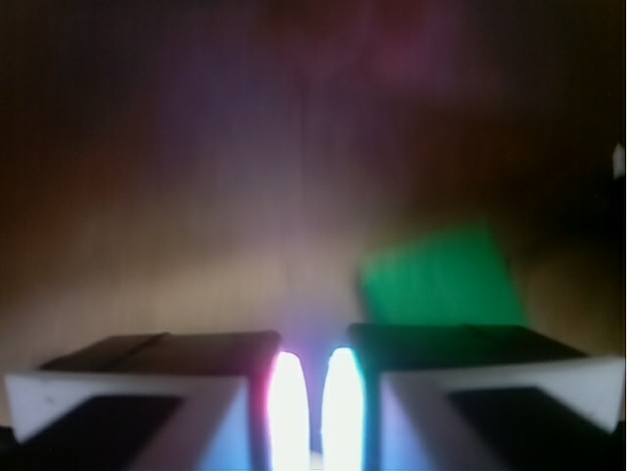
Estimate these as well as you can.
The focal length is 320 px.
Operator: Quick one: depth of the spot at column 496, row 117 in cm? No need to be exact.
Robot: 9 centimeters
